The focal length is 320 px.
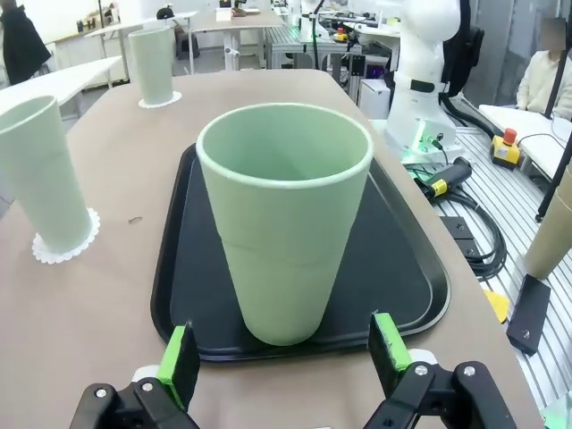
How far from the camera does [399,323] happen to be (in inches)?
9.83

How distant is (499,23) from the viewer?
2381mm

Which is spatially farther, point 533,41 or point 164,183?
point 533,41

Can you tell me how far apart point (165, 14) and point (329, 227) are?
3.169 m

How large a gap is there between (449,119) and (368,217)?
55.9 centimetres

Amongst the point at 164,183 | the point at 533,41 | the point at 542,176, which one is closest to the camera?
the point at 164,183

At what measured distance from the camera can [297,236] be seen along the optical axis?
0.141 metres

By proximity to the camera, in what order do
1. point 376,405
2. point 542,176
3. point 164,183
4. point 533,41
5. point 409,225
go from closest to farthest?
point 376,405
point 409,225
point 164,183
point 542,176
point 533,41

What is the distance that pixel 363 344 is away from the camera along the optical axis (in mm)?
228

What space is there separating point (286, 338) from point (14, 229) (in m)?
0.384

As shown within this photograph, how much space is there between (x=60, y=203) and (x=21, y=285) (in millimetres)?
108

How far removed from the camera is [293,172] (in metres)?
0.212

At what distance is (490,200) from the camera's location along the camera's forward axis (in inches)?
24.48

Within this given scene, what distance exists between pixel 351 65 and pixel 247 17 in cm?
82.1

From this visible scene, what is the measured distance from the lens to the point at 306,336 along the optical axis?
23.4cm

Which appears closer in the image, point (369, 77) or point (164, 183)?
point (164, 183)

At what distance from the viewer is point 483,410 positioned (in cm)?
7.2

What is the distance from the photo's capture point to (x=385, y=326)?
126 millimetres

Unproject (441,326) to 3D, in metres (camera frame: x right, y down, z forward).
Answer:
(0.136, 0.094, 0.248)

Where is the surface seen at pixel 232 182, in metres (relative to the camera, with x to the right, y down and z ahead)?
(-0.021, -0.014, 0.128)

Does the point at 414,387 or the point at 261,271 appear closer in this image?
the point at 414,387

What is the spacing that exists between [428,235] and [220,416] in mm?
272

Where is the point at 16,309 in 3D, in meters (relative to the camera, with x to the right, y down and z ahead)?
(-0.274, 0.094, 0.239)
